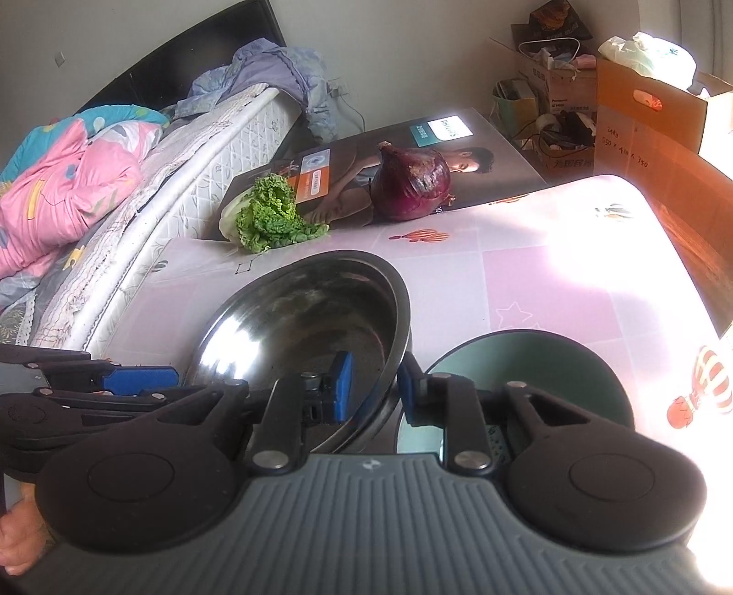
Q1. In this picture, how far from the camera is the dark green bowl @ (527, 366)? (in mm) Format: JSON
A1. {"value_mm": 153}

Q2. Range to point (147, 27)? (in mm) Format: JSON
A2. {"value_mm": 1125}

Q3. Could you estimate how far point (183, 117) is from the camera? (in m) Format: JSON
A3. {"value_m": 1.029}

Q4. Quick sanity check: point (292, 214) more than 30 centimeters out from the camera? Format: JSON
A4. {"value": true}

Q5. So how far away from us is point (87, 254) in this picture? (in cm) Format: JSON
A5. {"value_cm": 45.8}

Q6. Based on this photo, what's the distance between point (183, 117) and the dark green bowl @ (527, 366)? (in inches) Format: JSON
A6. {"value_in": 52.6}

